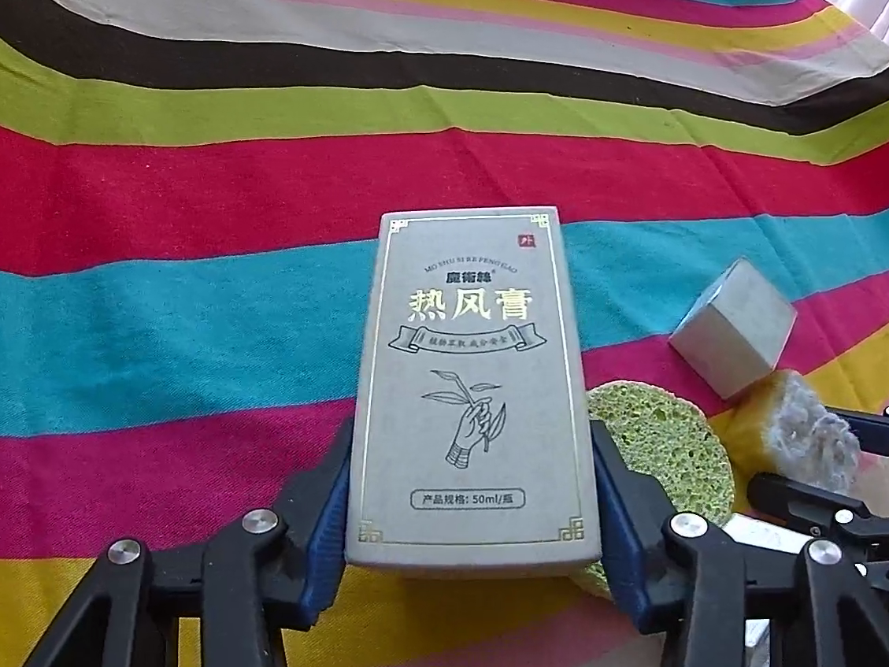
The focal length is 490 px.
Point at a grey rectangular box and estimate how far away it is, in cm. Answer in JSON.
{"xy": [473, 455], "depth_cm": 9.0}
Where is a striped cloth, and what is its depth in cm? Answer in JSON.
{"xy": [150, 83], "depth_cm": 19.2}
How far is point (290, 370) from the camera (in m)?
0.151
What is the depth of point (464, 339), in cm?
10.7
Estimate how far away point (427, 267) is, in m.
0.120
